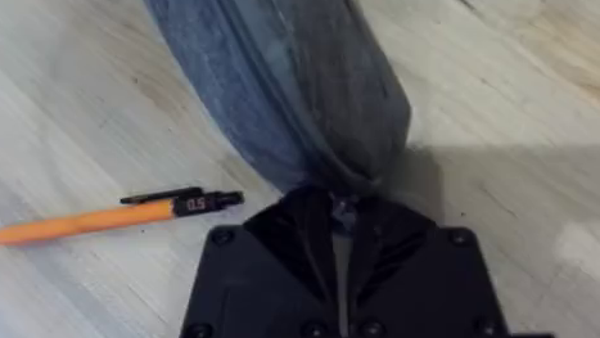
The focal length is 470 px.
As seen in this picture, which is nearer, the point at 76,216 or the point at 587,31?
the point at 587,31

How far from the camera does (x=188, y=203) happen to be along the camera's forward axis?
23.8cm

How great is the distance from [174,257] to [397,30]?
0.528 ft

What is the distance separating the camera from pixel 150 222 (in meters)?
0.249

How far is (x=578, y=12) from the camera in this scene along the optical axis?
19.8 centimetres

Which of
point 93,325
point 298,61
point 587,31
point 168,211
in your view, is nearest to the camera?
point 298,61

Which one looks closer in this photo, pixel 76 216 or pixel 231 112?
pixel 231 112

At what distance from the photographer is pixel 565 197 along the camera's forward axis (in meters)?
0.201

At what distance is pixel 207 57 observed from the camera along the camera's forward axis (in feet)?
0.591

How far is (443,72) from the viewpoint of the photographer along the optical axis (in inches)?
8.42

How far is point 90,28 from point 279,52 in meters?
0.143

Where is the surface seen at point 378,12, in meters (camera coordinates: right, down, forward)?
(0.037, -0.075, 0.221)

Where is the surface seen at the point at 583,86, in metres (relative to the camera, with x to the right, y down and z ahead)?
(0.126, -0.036, 0.198)

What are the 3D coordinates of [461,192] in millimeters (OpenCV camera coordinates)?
(75, 11, 212)

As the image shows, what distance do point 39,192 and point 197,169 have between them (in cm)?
9.4

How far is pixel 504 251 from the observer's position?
0.208 meters

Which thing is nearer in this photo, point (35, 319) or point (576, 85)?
point (576, 85)

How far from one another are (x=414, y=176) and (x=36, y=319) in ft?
0.724

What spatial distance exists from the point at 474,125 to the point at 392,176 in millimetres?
45

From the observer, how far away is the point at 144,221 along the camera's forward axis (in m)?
0.248

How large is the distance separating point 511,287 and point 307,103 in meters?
0.126

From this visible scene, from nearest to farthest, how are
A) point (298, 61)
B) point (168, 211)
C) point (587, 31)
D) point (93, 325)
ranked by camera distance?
point (298, 61)
point (587, 31)
point (168, 211)
point (93, 325)

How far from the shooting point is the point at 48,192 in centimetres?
26.9
